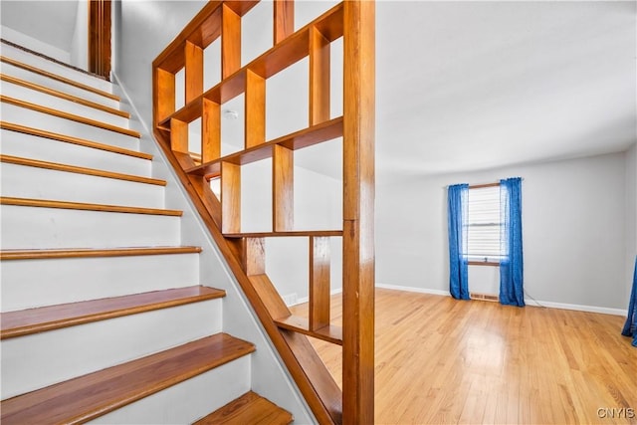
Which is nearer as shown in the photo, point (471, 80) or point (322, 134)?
point (322, 134)

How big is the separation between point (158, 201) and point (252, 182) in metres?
2.31

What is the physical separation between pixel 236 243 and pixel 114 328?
0.48 m

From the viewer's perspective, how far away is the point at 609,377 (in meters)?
2.19

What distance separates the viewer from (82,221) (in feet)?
3.81

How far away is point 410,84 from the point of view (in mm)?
2135

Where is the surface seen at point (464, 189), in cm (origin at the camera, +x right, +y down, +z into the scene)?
(260, -41, 495)

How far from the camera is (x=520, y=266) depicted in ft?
14.3

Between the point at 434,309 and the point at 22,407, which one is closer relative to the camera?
the point at 22,407

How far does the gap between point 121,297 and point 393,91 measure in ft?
7.30

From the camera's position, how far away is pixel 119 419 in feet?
2.37

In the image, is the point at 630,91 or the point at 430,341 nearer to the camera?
the point at 630,91

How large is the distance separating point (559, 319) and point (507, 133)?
2.59m

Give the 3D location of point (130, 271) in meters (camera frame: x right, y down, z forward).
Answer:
(-0.75, 0.23, 1.11)

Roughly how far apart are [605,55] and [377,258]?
488cm

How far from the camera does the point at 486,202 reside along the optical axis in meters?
4.84

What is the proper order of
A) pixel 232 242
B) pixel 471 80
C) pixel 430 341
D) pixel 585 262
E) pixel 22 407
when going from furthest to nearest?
1. pixel 585 262
2. pixel 430 341
3. pixel 471 80
4. pixel 232 242
5. pixel 22 407

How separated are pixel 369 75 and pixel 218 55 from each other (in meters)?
1.51

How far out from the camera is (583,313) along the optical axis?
396 cm

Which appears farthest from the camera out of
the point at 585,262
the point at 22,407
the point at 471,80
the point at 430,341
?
the point at 585,262

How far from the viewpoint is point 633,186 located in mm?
3545

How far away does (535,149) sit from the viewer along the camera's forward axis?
3641 mm

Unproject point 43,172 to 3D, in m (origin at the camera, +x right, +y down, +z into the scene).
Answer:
(-1.21, -0.18, 1.22)
